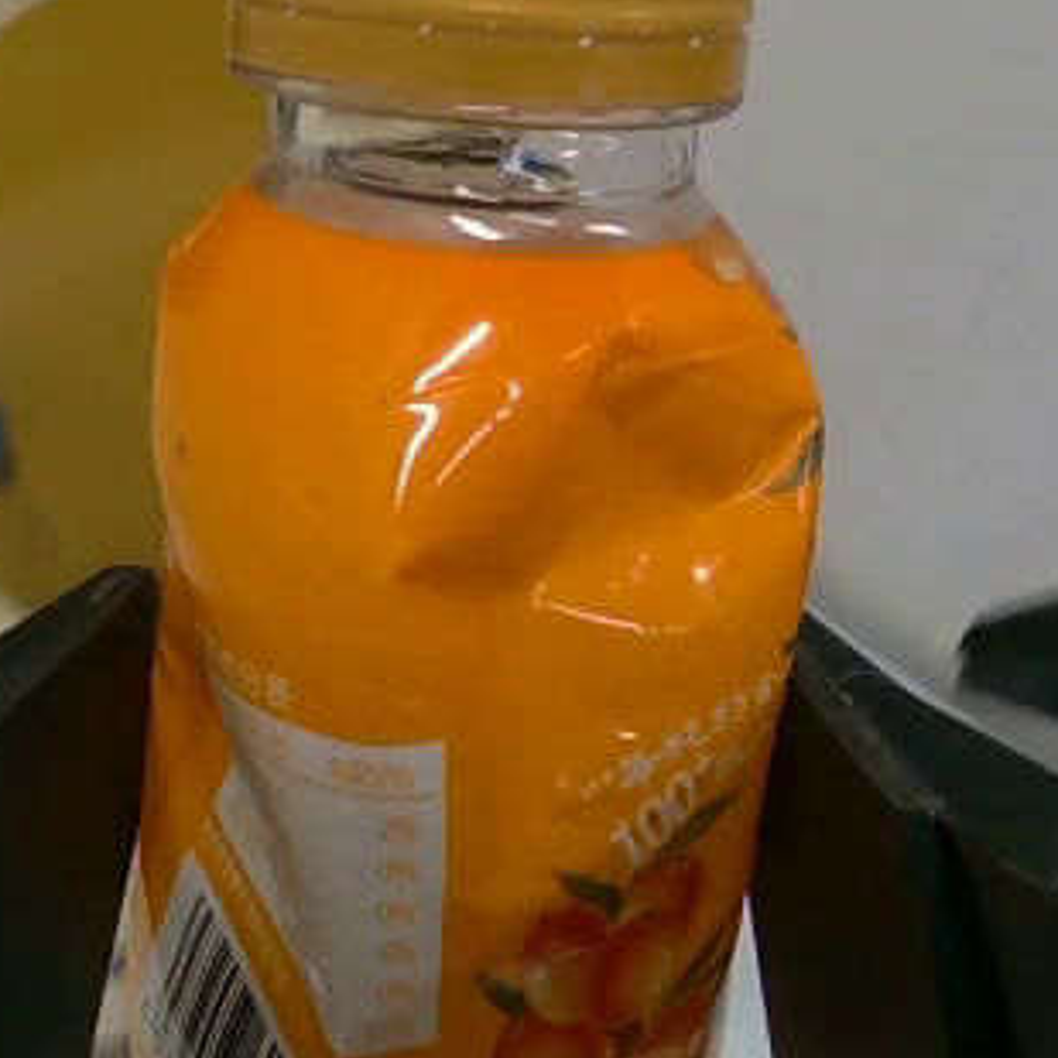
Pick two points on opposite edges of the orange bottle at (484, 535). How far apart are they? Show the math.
Physical size ~ 5.1 cm
Opposite edges: (170, 523), (810, 549)
Size in pixels = sqrt((810 - 170)**2 + (549 - 523)**2) = 641 px
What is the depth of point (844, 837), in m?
0.10
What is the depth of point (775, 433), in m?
0.11
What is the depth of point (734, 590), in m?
0.10
